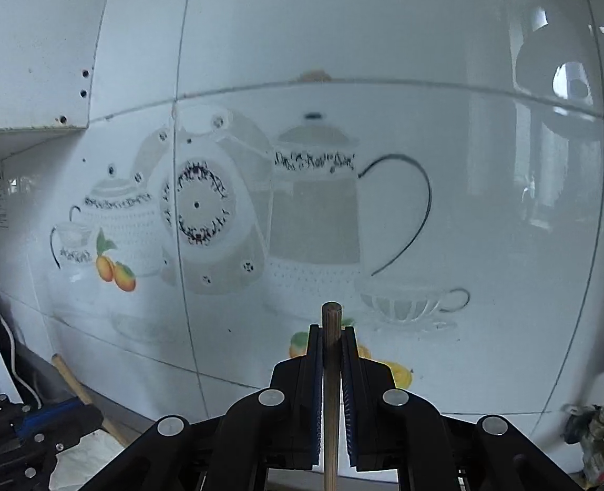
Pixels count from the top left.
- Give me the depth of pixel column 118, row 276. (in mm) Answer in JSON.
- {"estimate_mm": 295}
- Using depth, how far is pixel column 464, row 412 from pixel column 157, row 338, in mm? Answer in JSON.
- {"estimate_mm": 297}
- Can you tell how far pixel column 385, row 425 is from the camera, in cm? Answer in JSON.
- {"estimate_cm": 6.6}
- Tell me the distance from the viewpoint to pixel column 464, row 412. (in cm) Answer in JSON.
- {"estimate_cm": 22.2}
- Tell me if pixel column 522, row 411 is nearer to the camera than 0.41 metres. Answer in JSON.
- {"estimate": true}
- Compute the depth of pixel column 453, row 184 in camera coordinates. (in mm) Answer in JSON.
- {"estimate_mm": 189}
